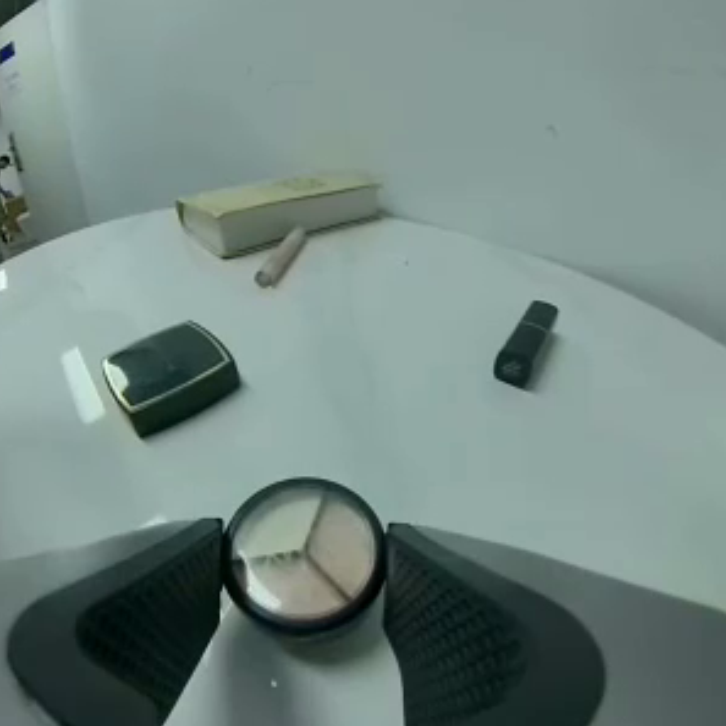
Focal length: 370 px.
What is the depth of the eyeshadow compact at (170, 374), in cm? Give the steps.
Real size ≈ 6.6 cm
Edges: (116, 402), (225, 347)
Apparent size = √((225 − 116)² + (402 − 347)²) = 122 px
Depth = focal length × real size ÷ apparent size = 370 × 6.6 ÷ 122 = 20.0 cm
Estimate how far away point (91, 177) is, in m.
1.878
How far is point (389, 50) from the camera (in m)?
0.357
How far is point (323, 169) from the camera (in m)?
0.527
